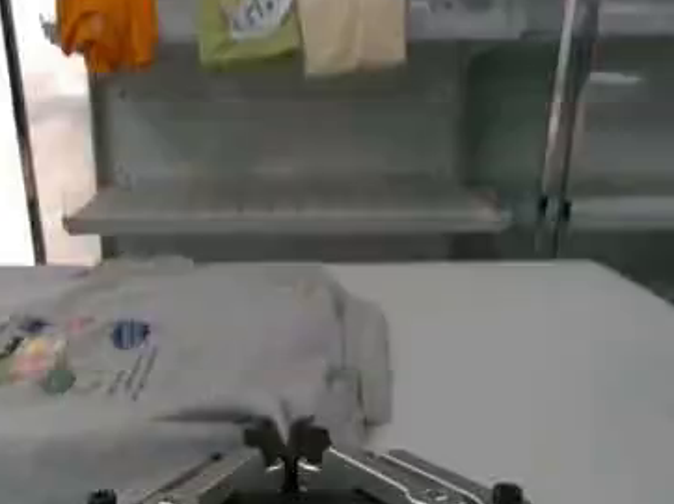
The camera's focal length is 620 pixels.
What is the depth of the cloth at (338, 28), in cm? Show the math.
Real size ≈ 19.0 cm
Edge pixels: (300, 28), (404, 28)
Apparent size = 404 − 300 = 104 px
Distance from the camera = focal length × real size / apparent size = 620 × 19.0 / 104 = 113.3 cm
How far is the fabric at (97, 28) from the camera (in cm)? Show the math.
Real size ≈ 18.4 cm
Edge pixels: (58, 28), (157, 28)
Apparent size = 157 − 58 = 99 px
Distance from the camera = focal length × real size / apparent size = 620 × 18.4 / 99 = 115.2 cm
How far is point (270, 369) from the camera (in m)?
0.451
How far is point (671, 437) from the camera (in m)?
0.374
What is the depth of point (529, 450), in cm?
36.5
